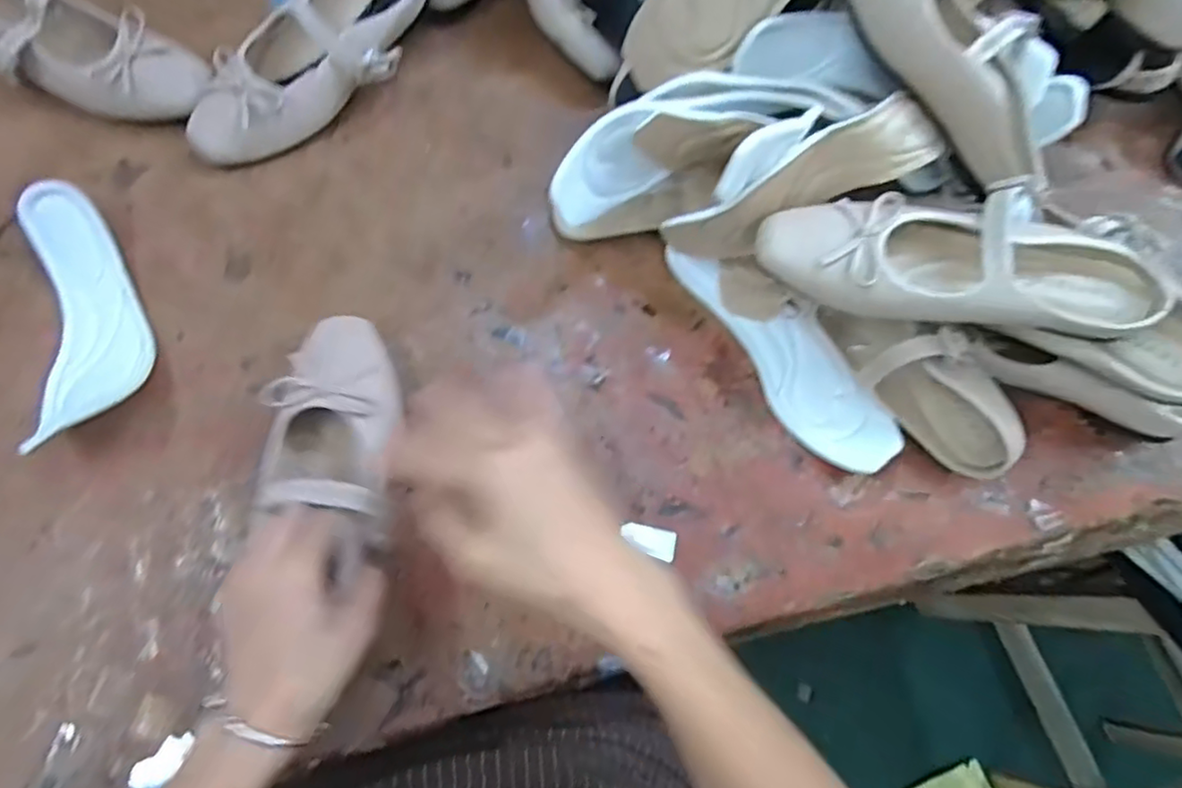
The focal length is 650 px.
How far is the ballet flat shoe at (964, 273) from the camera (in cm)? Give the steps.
Edges: (755, 247), (1170, 286)
Actual size across the line of sight ≈ 27.2 cm
Size in the image = √((1170 − 755)² + (286 − 247)²) = 417 px
Distance from the camera = focal length × actual size ÷ size in the image = 650 × 27.2 ÷ 417 = 42.4 cm
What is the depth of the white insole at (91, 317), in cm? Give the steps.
Edges: (35, 182), (38, 447)
Actual size across the line of sight ≈ 19.6 cm
Size in the image = √((38 − 35)² + (447 − 182)²) = 265 px
Distance from the camera = focal length × actual size ÷ size in the image = 650 × 19.6 ÷ 265 = 48.1 cm
